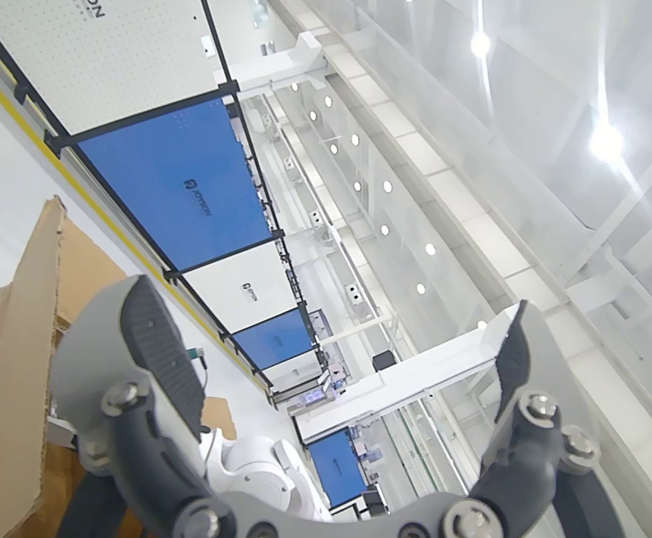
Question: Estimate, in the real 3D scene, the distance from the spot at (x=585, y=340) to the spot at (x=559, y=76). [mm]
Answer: 3430 millimeters

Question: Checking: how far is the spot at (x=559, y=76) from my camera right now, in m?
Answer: 4.099 meters

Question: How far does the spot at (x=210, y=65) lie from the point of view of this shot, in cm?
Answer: 218.9 centimeters

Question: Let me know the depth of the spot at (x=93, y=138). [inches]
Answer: 89.2 inches

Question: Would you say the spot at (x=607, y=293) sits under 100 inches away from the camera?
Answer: nope

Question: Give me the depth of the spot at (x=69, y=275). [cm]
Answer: 40.8 centimeters

